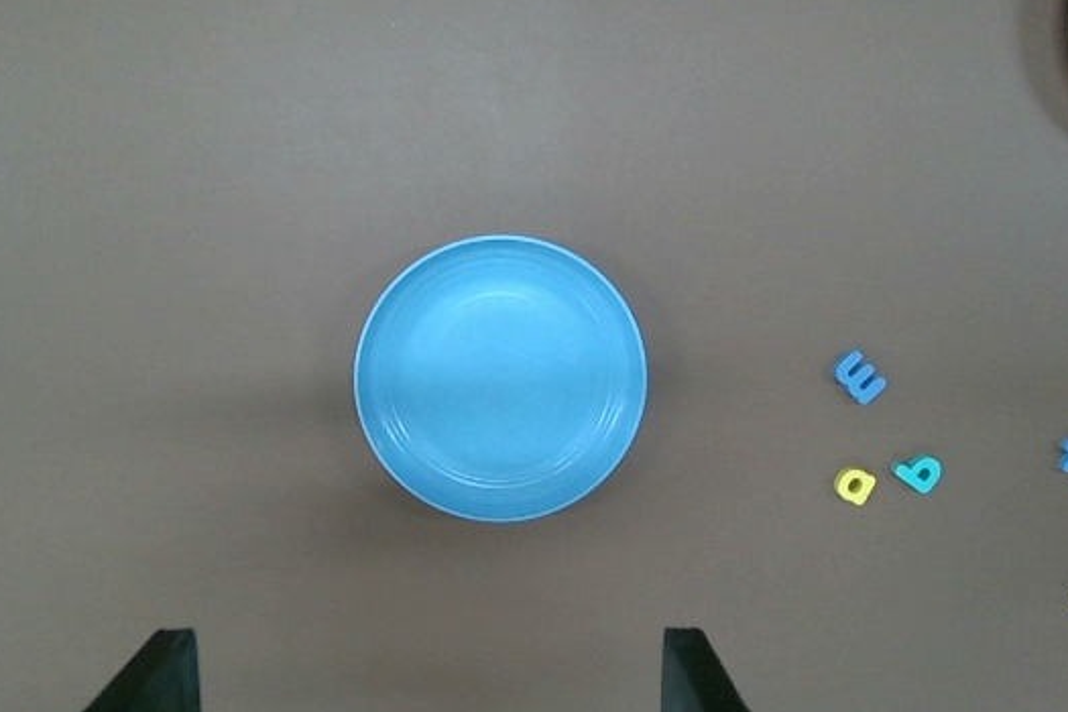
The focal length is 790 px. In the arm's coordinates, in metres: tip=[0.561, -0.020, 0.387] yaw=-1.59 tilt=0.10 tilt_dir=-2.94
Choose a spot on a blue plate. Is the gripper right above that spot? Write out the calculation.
Blue plate: pixel (501, 369)
Where the gripper would land: (455, 335)
Error right in the image ≈ 0.031 m
Error up in the image ≈ -0.024 m
Image right, in the arm's axes = (cos(yaw), sin(yaw)) = (cos(-1.59), sin(-1.59)) = (-0.019, -1.000)
Image up, in the arm's axes = (-sin(yaw), cos(yaw)) = (1.000, -0.019)
Move = error right * image right + error up * image up = 0.031 * (-0.019, -1.000) + (-0.024) * (1.000, -0.019) = (-0.025, -0.031) m
New position = tip + move = (0.561, -0.020) + (-0.025, -0.031) = (0.536, -0.051) m
Distance to move = sqrt((-0.025)^2 + (-0.031)^2) = 0.040 m
Lined up (within 0.02 m)? 0.040 >= 0.02, so no
